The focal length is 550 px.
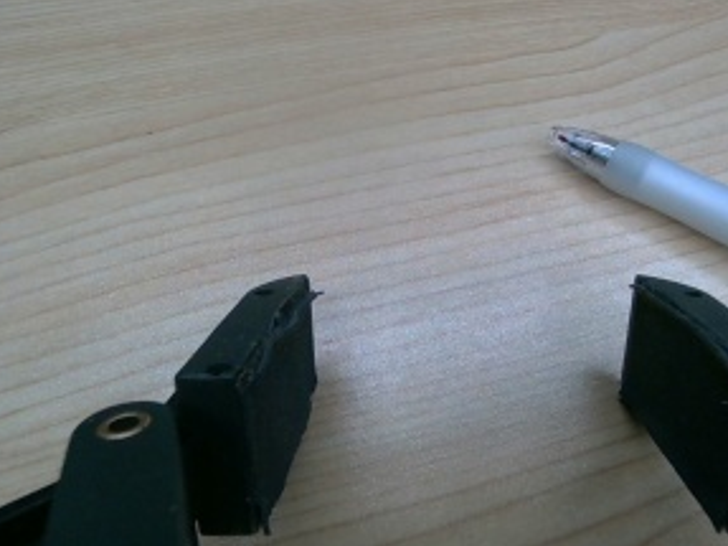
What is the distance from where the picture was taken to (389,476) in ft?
0.324

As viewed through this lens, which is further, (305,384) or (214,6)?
(214,6)

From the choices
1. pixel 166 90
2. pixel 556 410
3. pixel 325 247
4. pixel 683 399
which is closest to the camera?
pixel 683 399

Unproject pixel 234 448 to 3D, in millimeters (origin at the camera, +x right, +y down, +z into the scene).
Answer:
(-15, 21, 66)

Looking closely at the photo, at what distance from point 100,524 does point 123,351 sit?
70 millimetres

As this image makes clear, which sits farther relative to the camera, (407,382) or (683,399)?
(407,382)

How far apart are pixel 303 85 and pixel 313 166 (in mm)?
30

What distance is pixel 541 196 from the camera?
12.9 cm

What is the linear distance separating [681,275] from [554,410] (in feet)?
0.143

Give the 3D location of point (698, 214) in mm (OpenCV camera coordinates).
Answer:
(74, -13, 115)

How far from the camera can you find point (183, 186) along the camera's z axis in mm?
139

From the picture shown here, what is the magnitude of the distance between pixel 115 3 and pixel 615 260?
0.167 m

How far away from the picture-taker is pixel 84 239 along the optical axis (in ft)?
0.435

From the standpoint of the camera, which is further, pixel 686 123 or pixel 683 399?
pixel 686 123

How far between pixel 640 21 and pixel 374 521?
159 mm

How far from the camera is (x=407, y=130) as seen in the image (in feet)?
0.469

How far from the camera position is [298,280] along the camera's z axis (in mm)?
91

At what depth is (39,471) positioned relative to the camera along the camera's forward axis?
105 mm

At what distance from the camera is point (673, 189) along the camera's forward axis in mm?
117

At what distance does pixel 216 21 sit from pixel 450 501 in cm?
15.2

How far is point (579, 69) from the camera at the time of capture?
15.0 centimetres

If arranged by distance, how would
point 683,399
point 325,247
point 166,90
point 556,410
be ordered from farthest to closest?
point 166,90, point 325,247, point 556,410, point 683,399

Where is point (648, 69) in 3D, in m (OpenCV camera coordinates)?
(0.080, -0.057, 0.149)
